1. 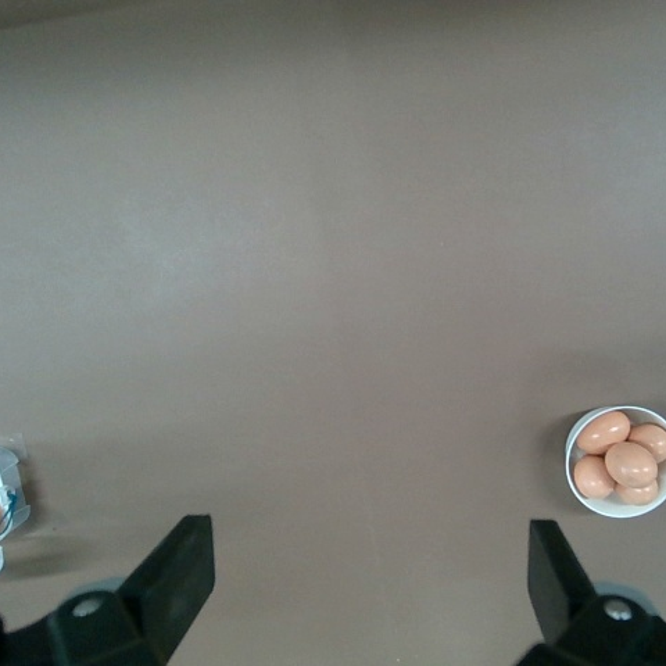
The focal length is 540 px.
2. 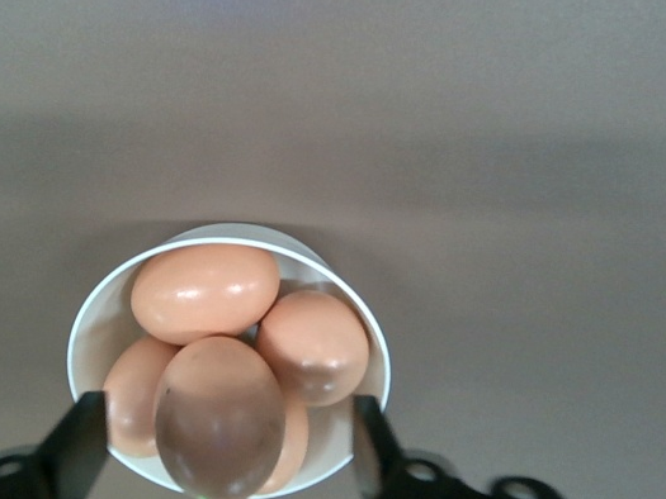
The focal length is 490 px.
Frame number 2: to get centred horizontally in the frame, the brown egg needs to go right.
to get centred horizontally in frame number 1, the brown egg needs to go left.
